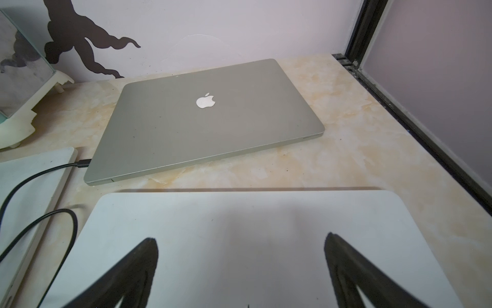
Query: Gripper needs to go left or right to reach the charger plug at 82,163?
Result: Left
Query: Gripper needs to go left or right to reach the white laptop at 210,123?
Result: Left
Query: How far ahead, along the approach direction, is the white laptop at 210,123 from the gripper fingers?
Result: 17.7 cm
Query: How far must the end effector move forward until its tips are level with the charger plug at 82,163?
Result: 13.1 cm
